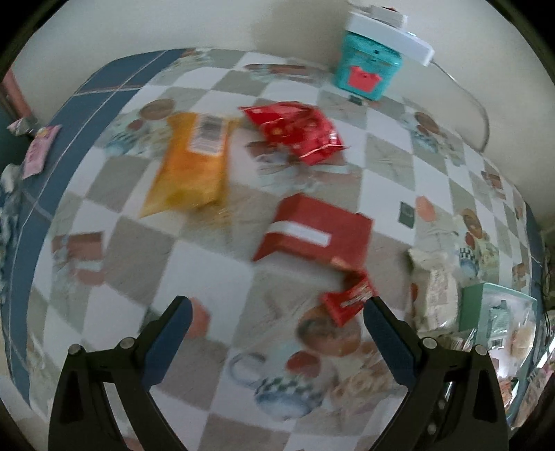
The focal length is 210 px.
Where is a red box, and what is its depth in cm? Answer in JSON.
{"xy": [311, 229], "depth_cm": 13.6}
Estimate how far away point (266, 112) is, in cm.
15.4
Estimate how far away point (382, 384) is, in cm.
13.0
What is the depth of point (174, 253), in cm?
14.7
